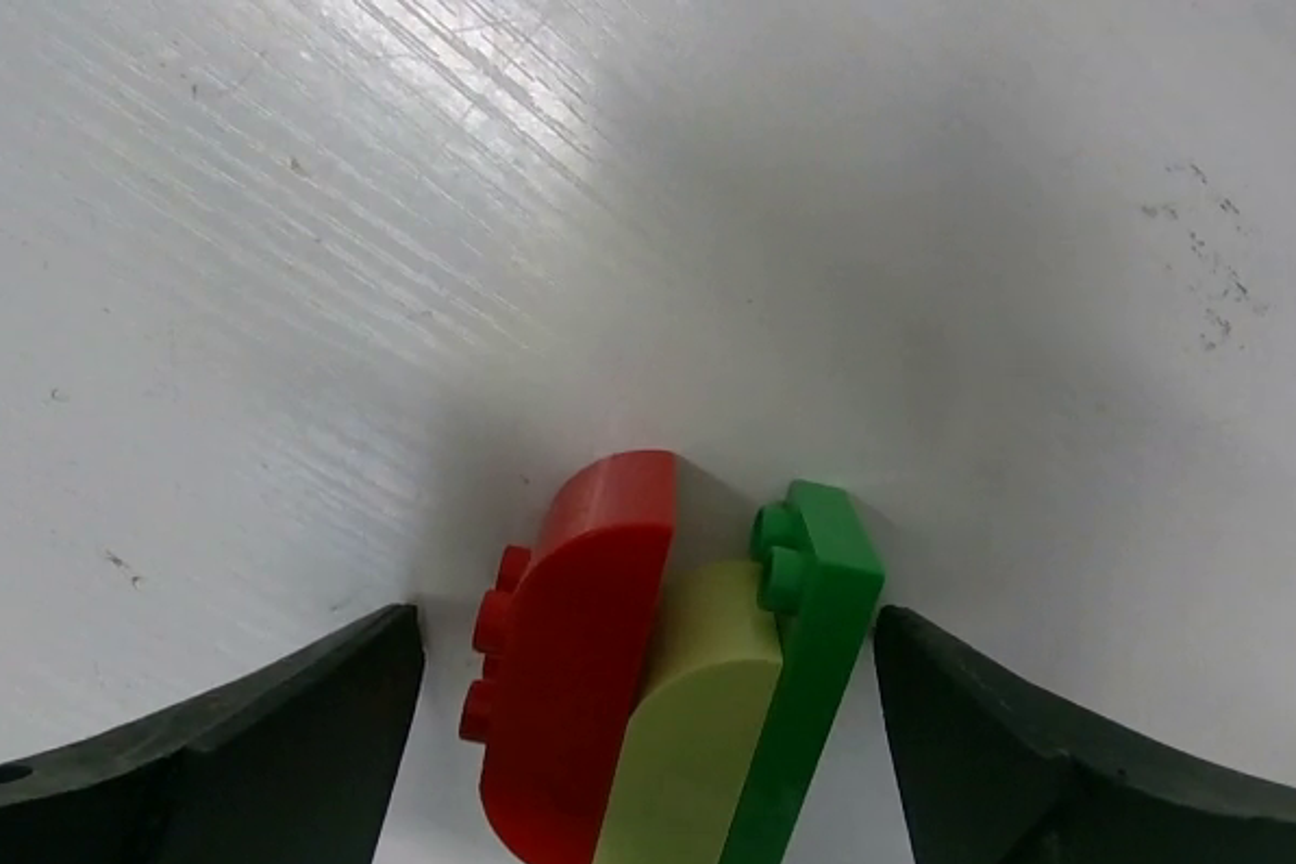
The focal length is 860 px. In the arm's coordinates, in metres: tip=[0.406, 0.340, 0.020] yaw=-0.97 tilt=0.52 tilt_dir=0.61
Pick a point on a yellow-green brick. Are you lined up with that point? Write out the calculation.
Yellow-green brick: pixel (714, 651)
Going straight down, the gripper lands at: (644, 625)
Offset right in the picture ≈ 0.011 m
Offset up in the picture ≈ 0.013 m (measured in the arm's xy plane; from this camera angle, the point appears below the landing spot)
Picture right, in the arm's axes = (cos(yaw), sin(yaw)) = (cos(-0.97), sin(-0.97)) = (0.565, -0.825)
Picture up, in the arm's axes = (-sin(yaw), cos(yaw)) = (0.825, 0.565)
Move = offset right * picture right + offset up * picture up = 0.011 * (0.565, -0.825) + 0.013 * (0.825, 0.565) = (0.017, -0.002) m
New position = tip + move = (0.406, 0.340) + (0.017, -0.002) = (0.423, 0.338) m
Distance to move = sqrt(0.017^2 + (-0.002)^2) = 0.017 m
Lined up (within 0.02 m)? 0.017 < 0.02, so yes
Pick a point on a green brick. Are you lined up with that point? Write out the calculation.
Green brick: pixel (820, 566)
Going straight down, the gripper lands at: (644, 625)
Offset right in the picture ≈ 0.025 m
Offset up in the picture ≈ 0.025 m
Picture right, in the arm's axes = (cos(yaw), sin(yaw)) = (cos(-0.97), sin(-0.97)) = (0.565, -0.825)
Picture up, in the arm's axes = (-sin(yaw), cos(yaw)) = (0.825, 0.565)
Move = offset right * picture right + offset up * picture up = 0.025 * (0.565, -0.825) + 0.025 * (0.825, 0.565) = (0.035, -0.007) m
New position = tip + move = (0.406, 0.340) + (0.035, -0.007) = (0.441, 0.333) m
Distance to move = sqrt(0.035^2 + (-0.007)^2) = 0.036 m
Lined up (within 0.02 m)? 0.036 >= 0.02, so no
